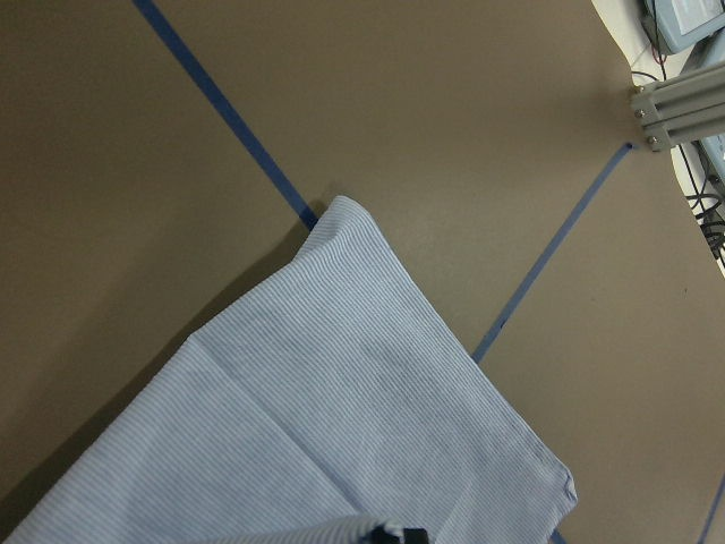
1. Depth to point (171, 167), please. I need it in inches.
11.8 inches.
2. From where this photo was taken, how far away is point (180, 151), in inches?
12.0 inches.
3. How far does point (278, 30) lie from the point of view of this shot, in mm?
342 millimetres.
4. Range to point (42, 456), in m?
0.259 metres.
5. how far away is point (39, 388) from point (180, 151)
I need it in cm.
14.5 centimetres.
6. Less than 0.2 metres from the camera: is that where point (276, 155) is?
No.
